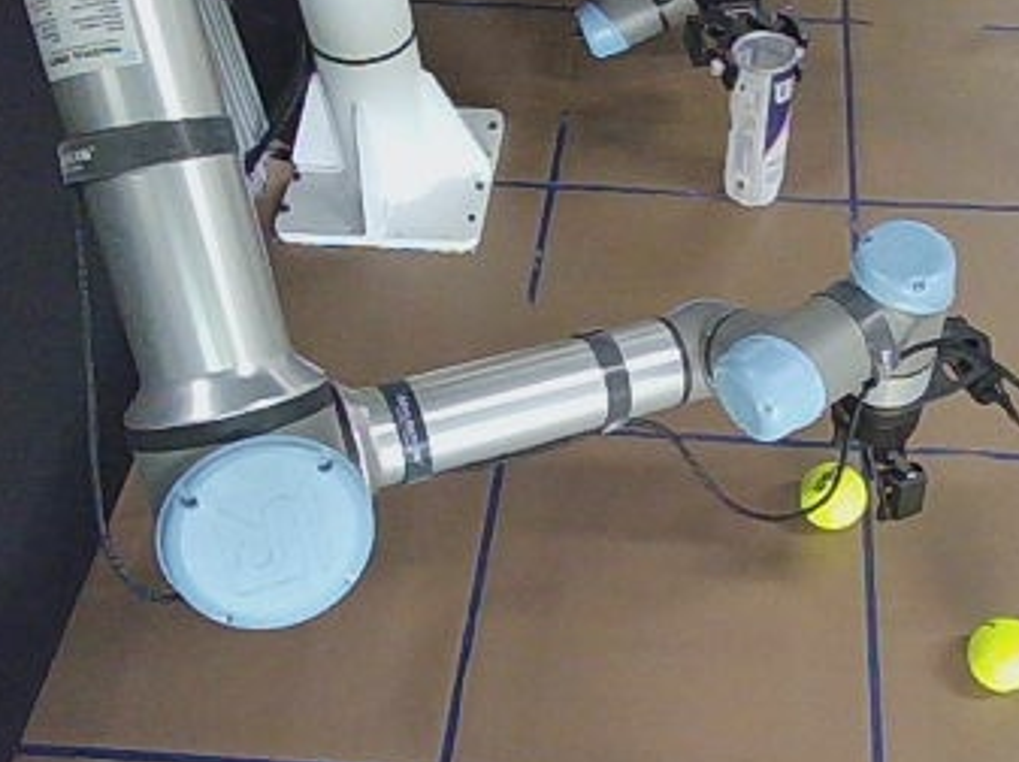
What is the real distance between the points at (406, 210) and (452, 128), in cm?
11.8
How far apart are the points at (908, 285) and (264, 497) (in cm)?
45.9
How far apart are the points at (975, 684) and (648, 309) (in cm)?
58.1
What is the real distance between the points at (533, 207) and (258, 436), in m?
0.903
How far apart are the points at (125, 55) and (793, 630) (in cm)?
77.1
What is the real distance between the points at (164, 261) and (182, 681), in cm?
60.3
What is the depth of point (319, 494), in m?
0.628
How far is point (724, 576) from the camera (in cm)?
114.0
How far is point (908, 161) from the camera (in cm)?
150.9
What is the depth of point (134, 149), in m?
0.580
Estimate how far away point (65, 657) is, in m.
1.087
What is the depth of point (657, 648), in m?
1.093
